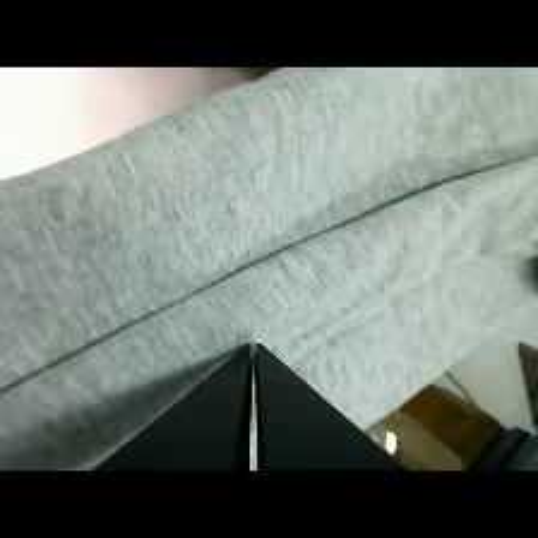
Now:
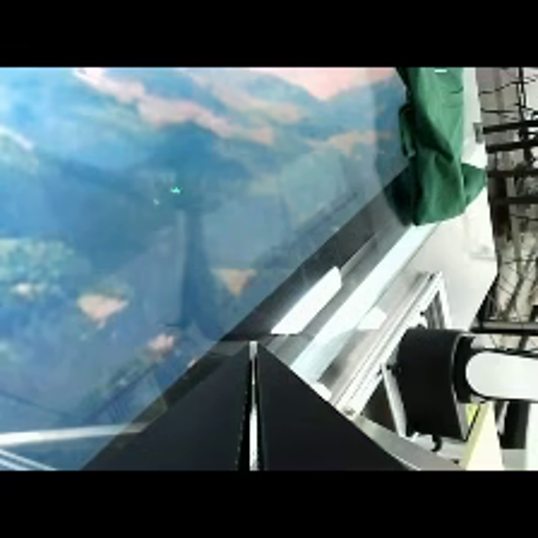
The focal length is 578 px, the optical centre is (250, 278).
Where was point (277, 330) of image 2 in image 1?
out of view
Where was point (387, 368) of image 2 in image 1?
out of view
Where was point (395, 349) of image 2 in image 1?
out of view
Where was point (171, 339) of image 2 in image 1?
out of view
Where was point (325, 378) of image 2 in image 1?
out of view
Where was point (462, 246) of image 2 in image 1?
out of view
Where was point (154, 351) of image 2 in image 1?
out of view
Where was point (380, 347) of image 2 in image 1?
out of view
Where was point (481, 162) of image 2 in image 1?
out of view
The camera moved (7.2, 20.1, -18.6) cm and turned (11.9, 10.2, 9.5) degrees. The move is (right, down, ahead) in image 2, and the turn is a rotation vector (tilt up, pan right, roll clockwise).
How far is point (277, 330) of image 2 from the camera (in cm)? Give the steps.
Match in image 1: out of view, so can't triangulate
Depth by eye: about 57.1 cm
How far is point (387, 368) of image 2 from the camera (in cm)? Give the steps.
Match in image 1: out of view, so can't triangulate
Depth by eye: about 71.6 cm
